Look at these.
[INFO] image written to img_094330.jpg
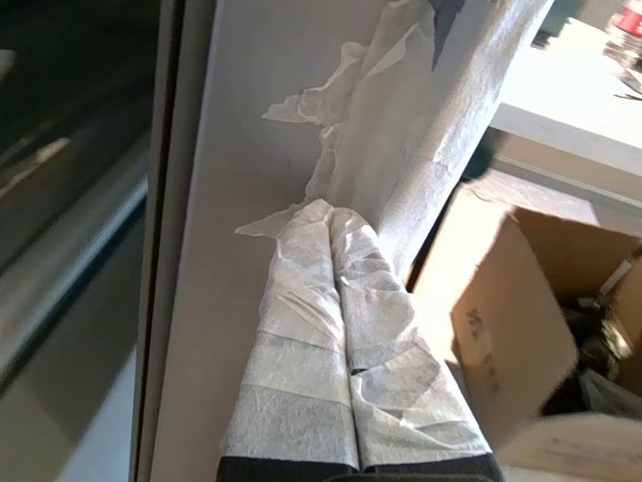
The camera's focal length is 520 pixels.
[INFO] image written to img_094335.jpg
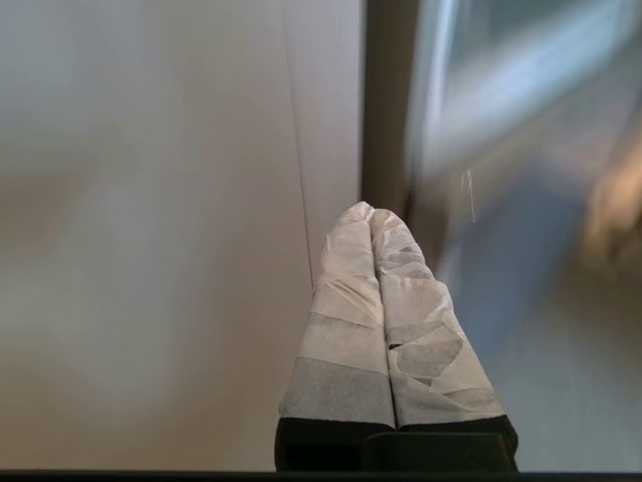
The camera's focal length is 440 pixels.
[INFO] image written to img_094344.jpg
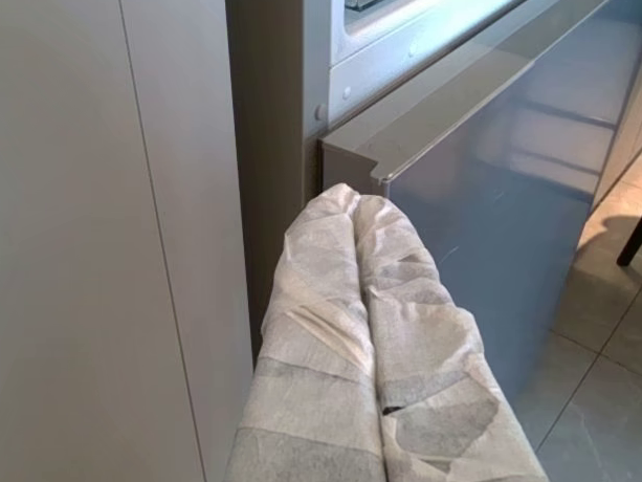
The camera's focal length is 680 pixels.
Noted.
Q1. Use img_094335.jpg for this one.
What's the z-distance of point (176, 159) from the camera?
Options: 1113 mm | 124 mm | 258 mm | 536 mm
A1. 258 mm

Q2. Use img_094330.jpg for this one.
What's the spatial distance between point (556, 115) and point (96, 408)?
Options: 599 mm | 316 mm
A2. 599 mm

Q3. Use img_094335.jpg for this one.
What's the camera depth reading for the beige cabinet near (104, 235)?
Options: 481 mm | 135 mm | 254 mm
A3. 254 mm

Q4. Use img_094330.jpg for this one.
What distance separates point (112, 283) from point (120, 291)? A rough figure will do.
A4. 10 mm

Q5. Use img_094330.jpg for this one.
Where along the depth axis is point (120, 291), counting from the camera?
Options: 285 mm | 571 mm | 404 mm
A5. 404 mm

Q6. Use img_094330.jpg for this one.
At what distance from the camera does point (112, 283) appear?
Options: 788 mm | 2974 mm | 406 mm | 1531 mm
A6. 406 mm

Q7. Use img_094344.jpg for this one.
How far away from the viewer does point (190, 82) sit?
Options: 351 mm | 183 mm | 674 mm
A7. 351 mm

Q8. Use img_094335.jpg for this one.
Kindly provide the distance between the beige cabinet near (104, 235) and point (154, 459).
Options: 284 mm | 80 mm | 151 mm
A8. 284 mm

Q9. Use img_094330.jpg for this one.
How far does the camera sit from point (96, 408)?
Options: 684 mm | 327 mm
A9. 327 mm

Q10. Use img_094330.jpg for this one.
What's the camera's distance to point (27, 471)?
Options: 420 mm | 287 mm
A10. 287 mm

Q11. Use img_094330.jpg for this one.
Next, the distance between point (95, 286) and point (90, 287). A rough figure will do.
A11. 4 mm

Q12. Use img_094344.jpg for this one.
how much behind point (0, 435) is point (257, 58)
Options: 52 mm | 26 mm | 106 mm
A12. 52 mm

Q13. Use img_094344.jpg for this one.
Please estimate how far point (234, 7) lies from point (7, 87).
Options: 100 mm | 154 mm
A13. 154 mm

